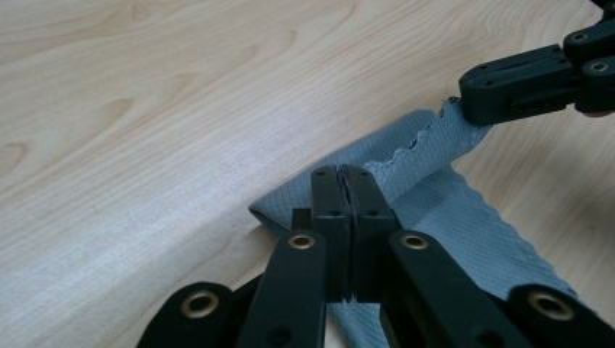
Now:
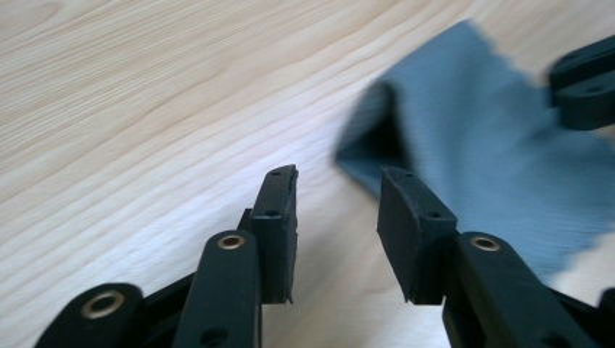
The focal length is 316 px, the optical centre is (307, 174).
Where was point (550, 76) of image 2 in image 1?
moved
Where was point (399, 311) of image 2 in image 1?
out of view
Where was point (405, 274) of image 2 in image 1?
on the gripper
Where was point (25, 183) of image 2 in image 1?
out of view
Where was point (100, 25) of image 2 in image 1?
[80, 176]
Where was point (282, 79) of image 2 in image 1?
hidden
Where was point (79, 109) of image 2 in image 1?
[56, 311]
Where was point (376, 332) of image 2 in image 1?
out of view
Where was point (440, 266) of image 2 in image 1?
on the gripper
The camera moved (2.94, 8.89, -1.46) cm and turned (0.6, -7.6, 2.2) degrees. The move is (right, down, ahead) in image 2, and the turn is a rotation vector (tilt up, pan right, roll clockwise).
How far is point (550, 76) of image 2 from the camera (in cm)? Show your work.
Match in image 1: it moved, so can't triangulate
Estimated depth ~ 13.9 cm
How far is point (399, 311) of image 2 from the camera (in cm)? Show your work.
Match in image 1: out of view, so can't triangulate
Estimated depth ~ 11.9 cm
